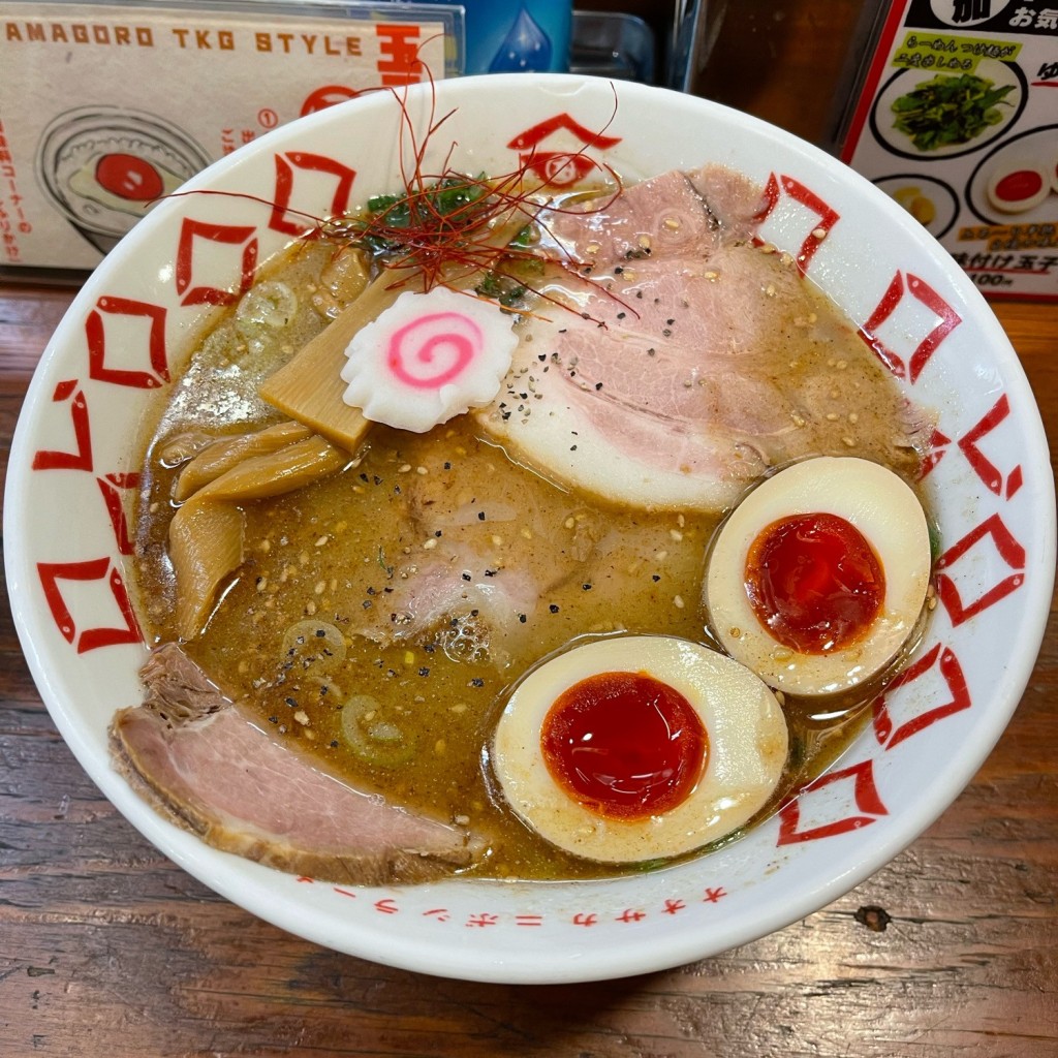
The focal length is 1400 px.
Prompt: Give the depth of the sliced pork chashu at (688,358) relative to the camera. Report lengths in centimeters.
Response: 31 cm

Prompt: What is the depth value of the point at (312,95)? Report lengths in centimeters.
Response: 31 cm

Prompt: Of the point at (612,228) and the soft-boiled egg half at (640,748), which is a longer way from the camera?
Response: The point at (612,228)

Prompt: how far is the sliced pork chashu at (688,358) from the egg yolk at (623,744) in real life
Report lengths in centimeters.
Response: 9 cm

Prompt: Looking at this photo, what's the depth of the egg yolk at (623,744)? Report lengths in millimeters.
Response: 258 mm

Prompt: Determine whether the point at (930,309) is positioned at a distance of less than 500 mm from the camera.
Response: Yes

